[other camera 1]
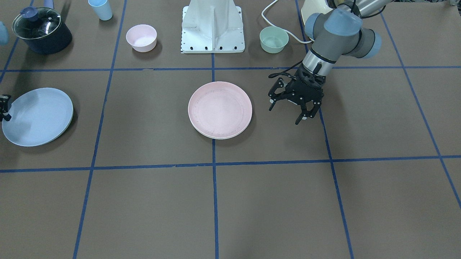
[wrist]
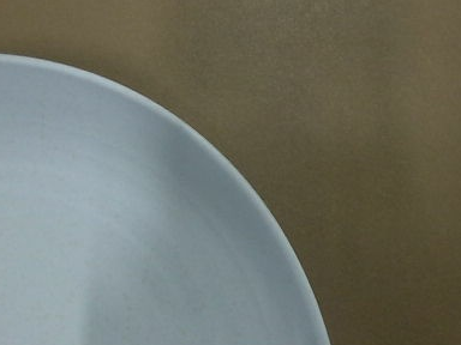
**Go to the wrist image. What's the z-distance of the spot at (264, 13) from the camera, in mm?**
About 205 mm.

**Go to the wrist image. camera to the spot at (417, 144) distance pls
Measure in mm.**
About 192 mm.

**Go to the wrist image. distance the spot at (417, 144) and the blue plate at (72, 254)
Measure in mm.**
About 123 mm.

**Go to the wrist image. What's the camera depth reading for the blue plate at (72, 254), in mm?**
About 190 mm.

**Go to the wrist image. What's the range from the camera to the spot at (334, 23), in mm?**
About 202 mm.

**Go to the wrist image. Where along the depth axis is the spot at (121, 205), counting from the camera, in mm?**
About 188 mm.

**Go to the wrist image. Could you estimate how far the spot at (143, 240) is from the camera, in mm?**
About 187 mm.

